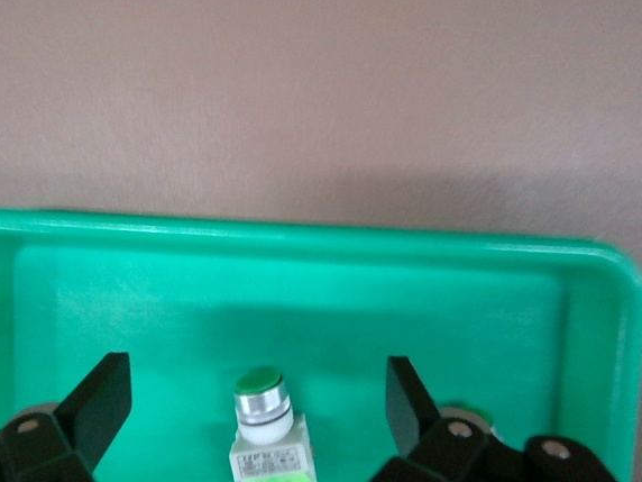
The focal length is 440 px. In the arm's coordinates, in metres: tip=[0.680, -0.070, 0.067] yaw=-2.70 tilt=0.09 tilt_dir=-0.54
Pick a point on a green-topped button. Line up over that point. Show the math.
Green-topped button: pixel (262, 380)
Where the gripper would land: (273, 334)
Error right in the picture ≈ -0.006 m
Error up in the picture ≈ -0.019 m
Picture right, in the arm's axes = (cos(yaw), sin(yaw)) = (cos(-2.70), sin(-2.70)) = (-0.904, -0.427)
Picture up, in the arm's axes = (-sin(yaw), cos(yaw)) = (0.427, -0.904)
Move = error right × picture right + error up × picture up = -0.006 × (-0.904, -0.427) + (-0.019) × (0.427, -0.904) = (-0.003, 0.020) m
Goal = tip + move = (0.680, -0.070) + (-0.003, 0.020) = (0.677, -0.050) m
Distance to move = √((-0.003)² + 0.020²) = 0.02022 m
Already lined up (within 0.02 m)? 0.02022 ≥ 0.02, so no
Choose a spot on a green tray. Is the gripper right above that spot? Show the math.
Green tray: pixel (519, 327)
Where the gripper would land: (273, 334)
Error right in the picture ≈ 0.125 m
Error up in the picture ≈ 0.003 m
Picture right, in the arm's axes = (cos(yaw), sin(yaw)) = (cos(-2.70), sin(-2.70)) = (-0.904, -0.427)
Picture up, in the arm's axes = (-sin(yaw), cos(yaw)) = (0.427, -0.904)
Move = error right × picture right + error up × picture up = 0.125 × (-0.904, -0.427) + 0.003 × (0.427, -0.904) = (-0.112, -0.056) m
Goal = tip + move = (0.680, -0.070) + (-0.112, -0.056) = (0.568, -0.126) m
Distance to move = √((-0.112)² + (-0.056)²) = 0.125 m
Lined up (within 0.02 m)? 0.125 ≥ 0.02, so no
